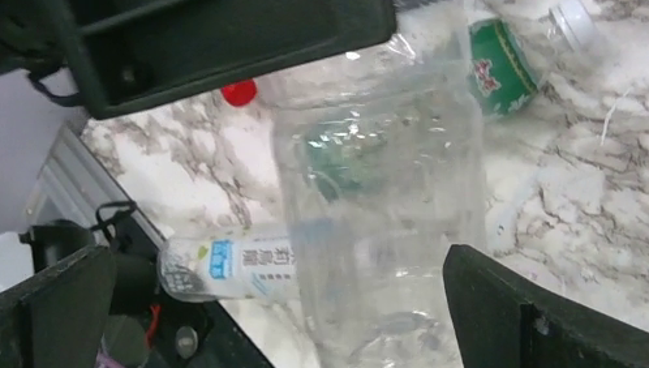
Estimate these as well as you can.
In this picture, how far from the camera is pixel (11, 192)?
I'd estimate 74.9 centimeters.

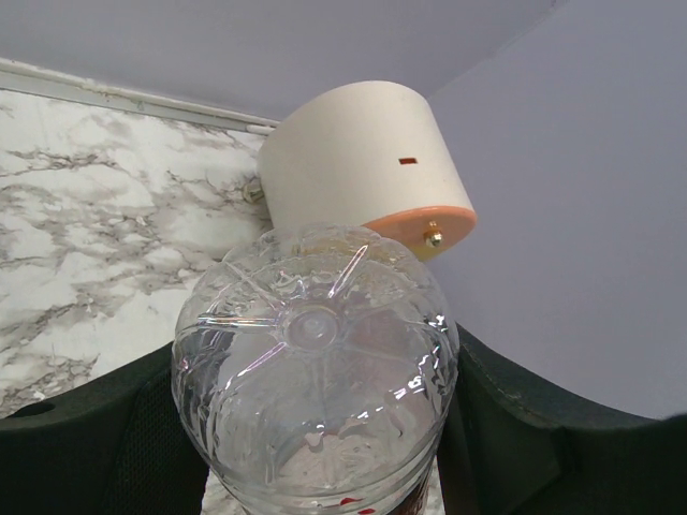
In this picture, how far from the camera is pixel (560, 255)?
I'd estimate 76.5 centimeters.

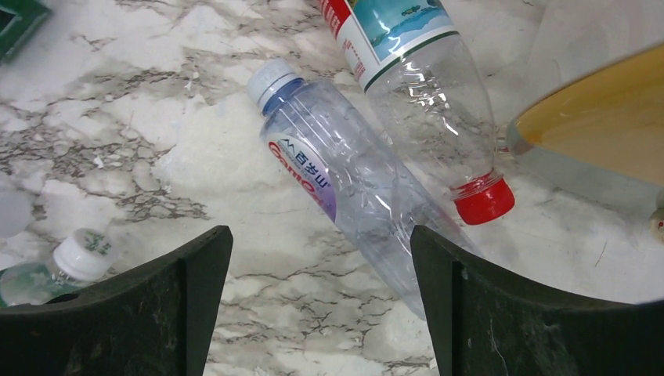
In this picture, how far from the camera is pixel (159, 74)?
I'd estimate 24.4 centimeters.

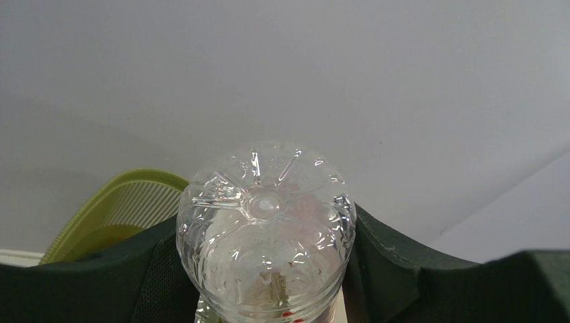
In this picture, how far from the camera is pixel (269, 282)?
I'd estimate 10.0 centimeters.

